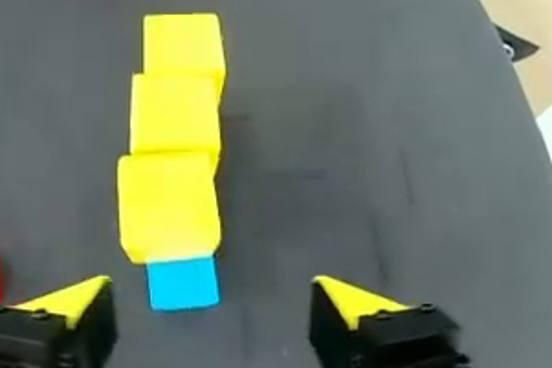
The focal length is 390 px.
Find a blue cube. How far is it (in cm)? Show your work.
Position in the image: (180, 284)
Edges: (148, 288), (218, 281)
Size in pixels = √((218 - 148)² + (288 - 281)²) = 70 px
Actual size ≈ 3.0 cm
Distance from the camera = focal length × actual size / size in pixels = 390 × 3.0 / 70 = 16.7 cm
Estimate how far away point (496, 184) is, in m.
0.231
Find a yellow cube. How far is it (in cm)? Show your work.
Position in the image: (167, 202)
Edges: (162, 154), (173, 259)
Size in pixels = √((173 - 162)² + (259 - 154)²) = 106 px
Actual size ≈ 3.4 cm
Distance from the camera = focal length × actual size / size in pixels = 390 × 3.4 / 106 = 12.5 cm
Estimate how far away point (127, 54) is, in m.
0.242
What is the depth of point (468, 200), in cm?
22.3
